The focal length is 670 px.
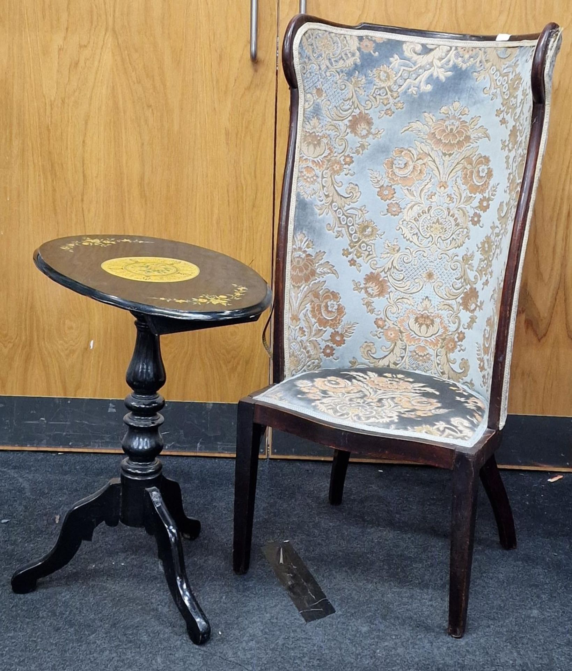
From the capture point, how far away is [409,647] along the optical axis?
1167mm

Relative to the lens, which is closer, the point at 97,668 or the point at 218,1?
the point at 97,668

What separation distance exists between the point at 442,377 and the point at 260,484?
59 cm

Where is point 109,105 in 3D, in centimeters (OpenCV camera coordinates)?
(-44, -58, 168)

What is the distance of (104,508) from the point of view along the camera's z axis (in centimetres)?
128

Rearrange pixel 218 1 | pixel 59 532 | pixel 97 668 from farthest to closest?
pixel 218 1, pixel 59 532, pixel 97 668

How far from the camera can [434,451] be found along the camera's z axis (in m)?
1.11

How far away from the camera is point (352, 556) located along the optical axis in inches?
56.7

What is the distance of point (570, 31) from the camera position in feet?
5.31

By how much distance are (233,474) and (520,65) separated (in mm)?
1181

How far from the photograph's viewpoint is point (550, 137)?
1678mm

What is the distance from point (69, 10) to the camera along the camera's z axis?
1639 mm

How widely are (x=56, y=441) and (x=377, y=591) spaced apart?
3.30 ft

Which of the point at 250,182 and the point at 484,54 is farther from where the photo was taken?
the point at 250,182

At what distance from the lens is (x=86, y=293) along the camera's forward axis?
100 centimetres

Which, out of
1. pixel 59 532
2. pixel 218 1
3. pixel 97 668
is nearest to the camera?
pixel 97 668

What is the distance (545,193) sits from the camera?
1.71 metres

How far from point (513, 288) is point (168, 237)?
0.94 metres

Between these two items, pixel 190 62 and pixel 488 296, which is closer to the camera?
pixel 488 296

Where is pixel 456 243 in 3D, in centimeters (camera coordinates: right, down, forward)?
(36, -19, 141)

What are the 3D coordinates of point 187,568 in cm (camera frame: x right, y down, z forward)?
(-20, 48, 137)

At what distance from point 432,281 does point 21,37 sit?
3.82 ft

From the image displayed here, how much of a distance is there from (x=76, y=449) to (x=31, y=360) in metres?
0.27
